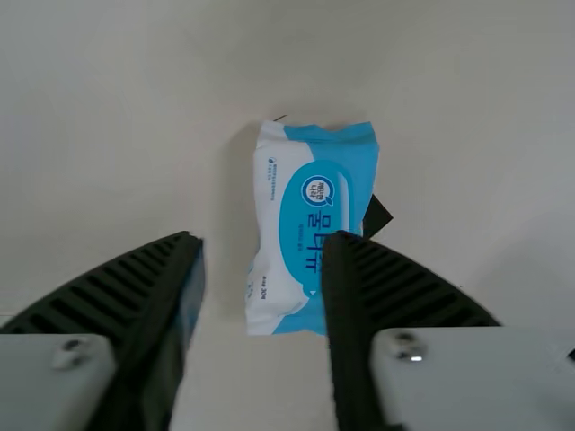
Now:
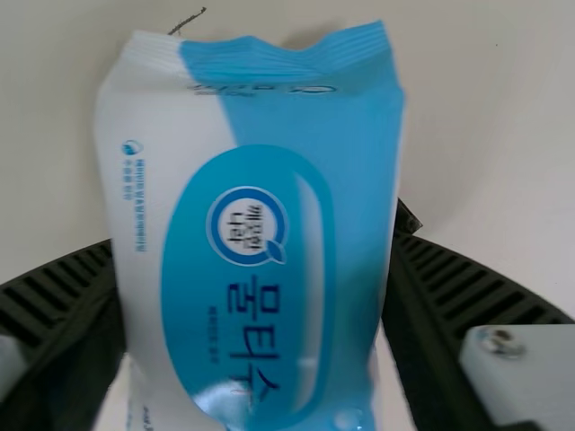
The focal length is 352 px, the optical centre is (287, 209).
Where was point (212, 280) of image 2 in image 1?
[303, 212]
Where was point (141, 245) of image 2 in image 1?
[272, 198]
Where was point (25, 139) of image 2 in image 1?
[189, 166]
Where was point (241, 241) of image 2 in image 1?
[315, 196]
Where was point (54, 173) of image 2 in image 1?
[201, 184]
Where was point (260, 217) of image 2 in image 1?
[323, 187]
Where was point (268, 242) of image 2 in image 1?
[326, 197]
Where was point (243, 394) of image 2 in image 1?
[311, 268]
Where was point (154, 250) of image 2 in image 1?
[280, 199]
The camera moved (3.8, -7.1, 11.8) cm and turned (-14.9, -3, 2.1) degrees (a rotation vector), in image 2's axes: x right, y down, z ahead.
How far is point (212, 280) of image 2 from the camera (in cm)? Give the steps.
In image 1: (303, 212)
Lens distortion: small
With the camera's turn undone = (303, 212) rotated by (14.9, 3, -2.1) degrees = (321, 117)
Parallax in y = 117 − 280 = -163 px
Pixels from centre = 117 − 209 = -92 px
Depth = (focal length × move down − pixels from centre × move ahead) / parallax = (352 × (-7.1) − (-92) × 11.8) / (-163) = (-2499.2 − (-1085.6)) / (-163) = -1413.6 / (-163) = 8.7 cm
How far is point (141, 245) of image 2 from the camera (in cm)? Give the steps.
In image 1: (272, 198)
Lens distortion: small
With the camera's turn undone = (272, 198) rotated by (14.9, 3, -2.1) degrees = (288, 104)
Parallax in x = 288 − 141 = 147 px
Pixels from centre = 288 − 287 = 1 px
Depth = (focal length × move right − pixels from centre × move ahead) / parallax = (352 × 3.8 − 1 × 11.8) / 147 = (1337.6 − 11.8) / 147 = 1325.8 / 147 = 9.0 cm
